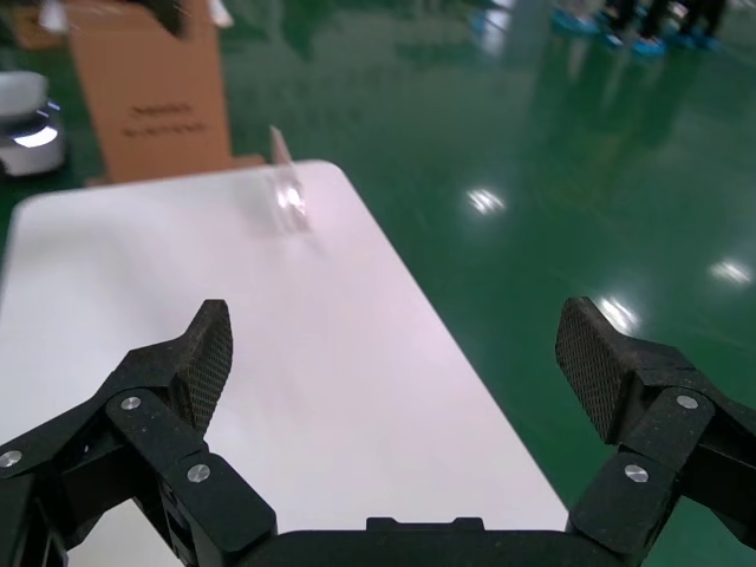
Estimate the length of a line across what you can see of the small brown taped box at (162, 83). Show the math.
Actual size ≈ 28.1 cm
Edges: (88, 104), (220, 68)
Apparent size = √((220 − 88)² + (104 − 68)²) = 137 px
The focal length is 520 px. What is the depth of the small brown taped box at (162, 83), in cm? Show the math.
Distance from the camera = focal length × actual size ÷ apparent size = 520 × 28.1 ÷ 137 = 106.7 cm
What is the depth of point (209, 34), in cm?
106.0
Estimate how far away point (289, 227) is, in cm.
79.1
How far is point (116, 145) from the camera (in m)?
1.136
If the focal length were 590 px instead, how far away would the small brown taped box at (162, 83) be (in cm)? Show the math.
Distance from the camera = focal length × actual size ÷ apparent size = 590 × 28.1 ÷ 137 = 121.0 cm
